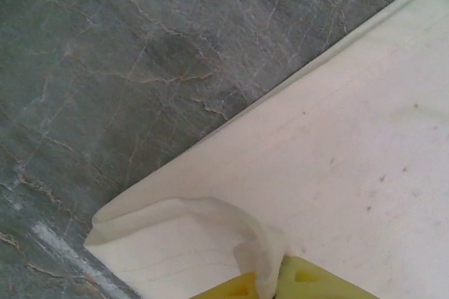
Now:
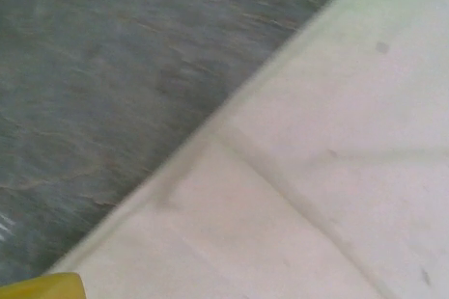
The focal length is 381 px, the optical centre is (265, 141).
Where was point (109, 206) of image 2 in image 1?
[215, 116]
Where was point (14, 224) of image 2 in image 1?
[126, 115]
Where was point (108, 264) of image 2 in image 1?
[203, 170]
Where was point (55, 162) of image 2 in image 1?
[175, 62]
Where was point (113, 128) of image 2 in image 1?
[234, 40]
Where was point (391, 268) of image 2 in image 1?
[445, 218]
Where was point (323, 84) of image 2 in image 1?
[426, 36]
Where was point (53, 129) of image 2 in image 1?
[180, 29]
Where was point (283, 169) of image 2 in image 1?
[375, 108]
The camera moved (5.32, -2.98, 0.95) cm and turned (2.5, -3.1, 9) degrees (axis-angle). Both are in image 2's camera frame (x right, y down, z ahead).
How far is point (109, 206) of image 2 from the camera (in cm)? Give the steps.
In image 1: (215, 116)
Lens distortion: small
Corrected for the turn = (215, 116) rotated by (-2.5, 3.1, -9) degrees = (234, 139)
Parallax in x = 234 - 109 = 125 px
Pixels from centre = 234 - 265 = -31 px
Depth = (focal length × move right - pixels from centre × move ahead) / parallax = (381 × 5.32 - (-31) × 0.95) / 125 = (2026.92 - (-29.45)) / 125 = 2056.37 / 125 = 16.5 cm
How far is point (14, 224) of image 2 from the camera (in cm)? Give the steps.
In image 1: (126, 115)
Lens distortion: small
Corrected for the turn = (126, 115) rotated by (-2.5, 3.1, -9) degrees = (148, 152)
Parallax in x = 148 - 14 = 134 px
Pixels from centre = 148 - 265 = -117 px
Depth = (focal length × move right - pixels from centre × move ahead) / parallax = (381 × 5.32 - (-117) × 0.95) / 134 = (2026.92 - (-111.15)) / 134 = 2138.07 / 134 = 16.0 cm
